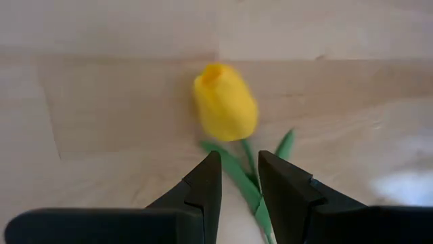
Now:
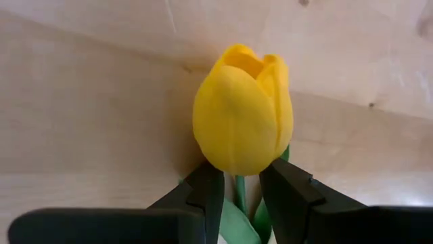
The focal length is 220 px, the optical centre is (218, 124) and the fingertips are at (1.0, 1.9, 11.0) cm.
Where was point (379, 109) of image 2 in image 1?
[327, 60]
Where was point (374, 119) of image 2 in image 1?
[326, 69]
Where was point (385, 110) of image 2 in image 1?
[332, 60]
